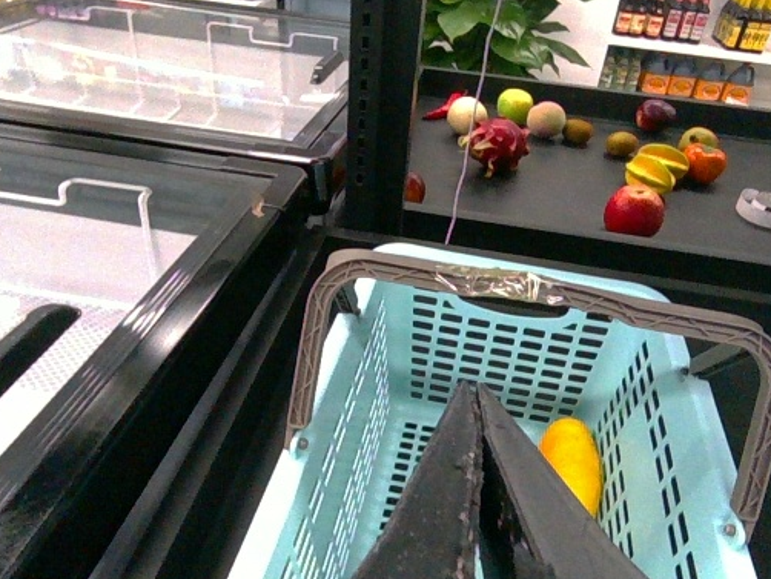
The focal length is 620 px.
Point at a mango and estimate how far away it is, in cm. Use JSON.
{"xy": [575, 464], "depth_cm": 57.6}
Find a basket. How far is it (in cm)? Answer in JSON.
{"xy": [249, 552], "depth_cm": 34.3}
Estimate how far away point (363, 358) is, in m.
0.535
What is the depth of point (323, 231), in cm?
88.3
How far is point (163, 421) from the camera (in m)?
0.522
